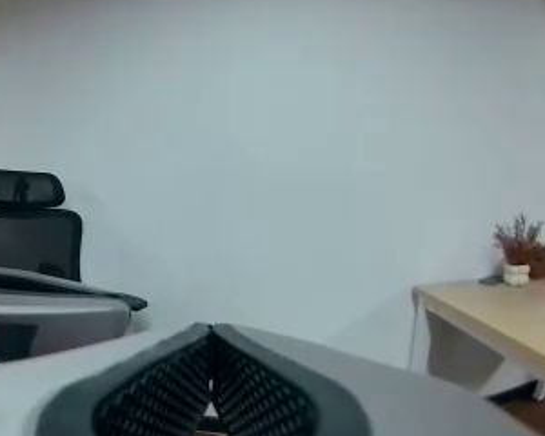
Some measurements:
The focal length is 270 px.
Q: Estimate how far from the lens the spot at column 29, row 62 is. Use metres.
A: 1.002
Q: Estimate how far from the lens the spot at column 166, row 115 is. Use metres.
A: 1.058
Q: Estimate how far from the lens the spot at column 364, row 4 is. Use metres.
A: 1.078
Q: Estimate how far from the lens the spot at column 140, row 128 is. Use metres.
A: 1.054
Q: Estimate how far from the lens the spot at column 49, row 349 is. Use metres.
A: 0.104
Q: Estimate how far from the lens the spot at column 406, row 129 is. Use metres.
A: 1.101
